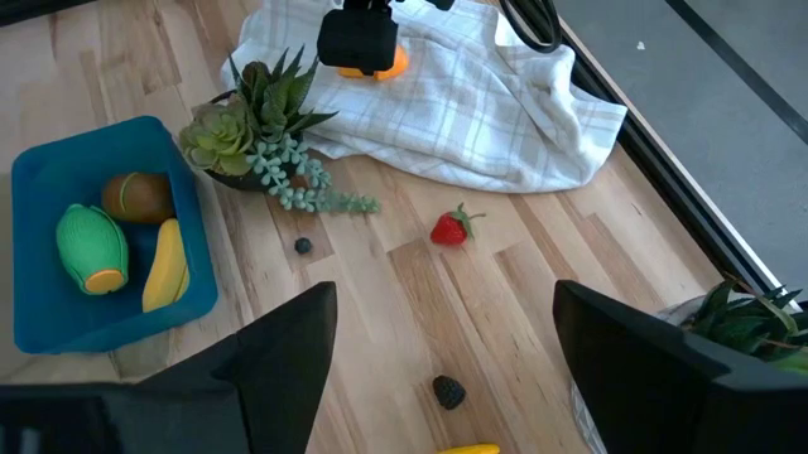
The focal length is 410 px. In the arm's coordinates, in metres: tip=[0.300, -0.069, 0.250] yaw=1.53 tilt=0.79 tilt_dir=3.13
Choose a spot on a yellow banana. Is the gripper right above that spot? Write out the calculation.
Yellow banana: pixel (167, 283)
Going straight down, the gripper lands at: (433, 380)
Gap right in the picture ~ -0.226 m
Gap up in the picture ~ 0.074 m
Picture right, in the arm's axes = (cos(yaw), sin(yaw)) = (cos(1.53), sin(1.53)) = (0.041, 0.999)
Picture up, in the arm's axes = (-sin(yaw), cos(yaw)) = (-0.999, 0.041)
Move = gap right * picture right + gap up * picture up = -0.226 * (0.041, 0.999) + 0.074 * (-0.999, 0.041) = (-0.083, -0.223) m
Goal = tip + move = (0.300, -0.069) + (-0.083, -0.223) = (0.217, -0.292) m
Distance to move = sqrt((-0.083)**2 + (-0.223)**2) = 0.238 m
Lined up (within 0.02 m)? 0.238 >= 0.02, so no
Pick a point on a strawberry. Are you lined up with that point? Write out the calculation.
Strawberry: pixel (452, 227)
Going straight down, the gripper lands at: (433, 380)
Gap right in the picture ~ 0.019 m
Gap up in the picture ~ 0.130 m
Picture right, in the arm's axes = (cos(yaw), sin(yaw)) = (cos(1.53), sin(1.53)) = (0.041, 0.999)
Picture up, in the arm's axes = (-sin(yaw), cos(yaw)) = (-0.999, 0.041)
Move = gap right * picture right + gap up * picture up = 0.019 * (0.041, 0.999) + 0.130 * (-0.999, 0.041) = (-0.129, 0.024) m
Goal = tip + move = (0.300, -0.069) + (-0.129, 0.024) = (0.171, -0.045) m
Distance to move = sqrt((-0.129)**2 + 0.024**2) = 0.131 m
Lined up (within 0.02 m)? 0.131 >= 0.02, so no
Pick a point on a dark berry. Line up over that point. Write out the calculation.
Dark berry: pixel (450, 392)
Going straight down, the gripper lands at: (433, 380)
Gap right in the picture ~ 0.013 m
Gap up in the picture ~ -0.009 m
Picture right, in the arm's axes = (cos(yaw), sin(yaw)) = (cos(1.53), sin(1.53)) = (0.041, 0.999)
Picture up, in the arm's axes = (-sin(yaw), cos(yaw)) = (-0.999, 0.041)
Move = gap right * picture right + gap up * picture up = 0.013 * (0.041, 0.999) + (-0.009) * (-0.999, 0.041) = (0.010, 0.013) m
Goal = tip + move = (0.300, -0.069) + (0.010, 0.013) = (0.310, -0.056) m
Distance to move = sqrt(0.010**2 + 0.013**2) = 0.016 m
Already lined up (within 0.02 m)? 0.016 < 0.02, so yes
